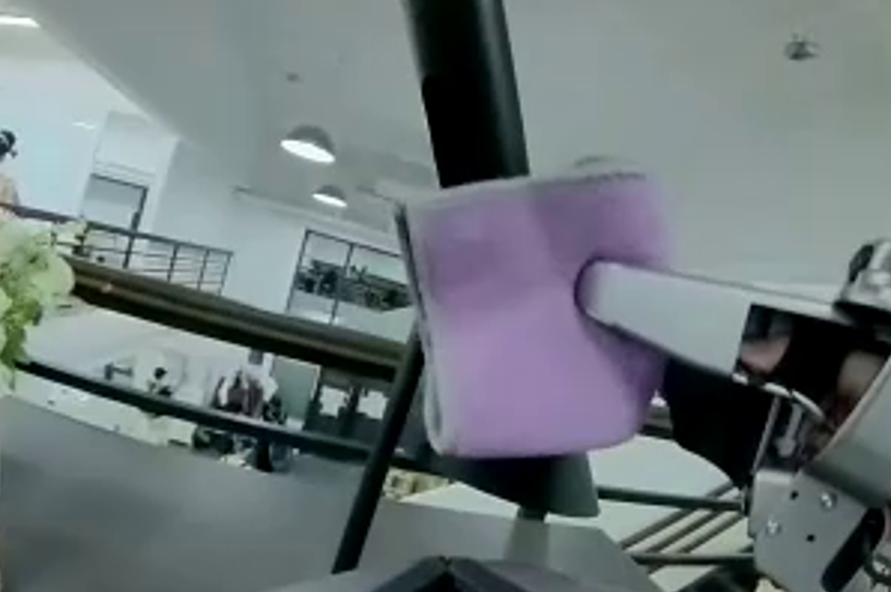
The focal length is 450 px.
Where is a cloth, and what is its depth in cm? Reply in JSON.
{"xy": [524, 375], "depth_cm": 19.5}
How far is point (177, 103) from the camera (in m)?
3.665
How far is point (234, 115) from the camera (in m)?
4.642
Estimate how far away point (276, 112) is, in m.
4.983
